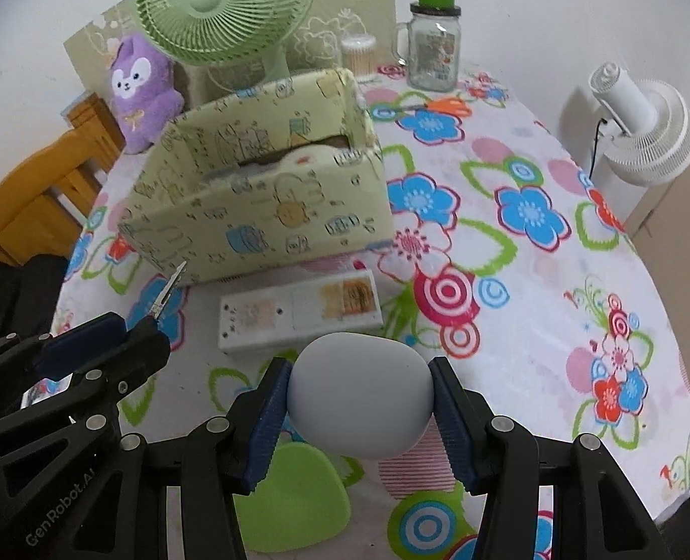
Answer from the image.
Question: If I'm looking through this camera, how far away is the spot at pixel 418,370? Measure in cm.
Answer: 10.5 centimetres

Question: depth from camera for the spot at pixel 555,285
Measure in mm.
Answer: 218 millimetres

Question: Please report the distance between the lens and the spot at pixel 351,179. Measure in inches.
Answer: 7.2 inches

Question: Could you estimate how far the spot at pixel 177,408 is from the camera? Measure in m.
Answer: 0.207 metres

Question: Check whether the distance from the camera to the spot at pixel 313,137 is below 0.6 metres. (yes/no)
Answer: Yes

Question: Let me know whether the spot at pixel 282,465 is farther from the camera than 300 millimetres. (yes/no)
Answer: No

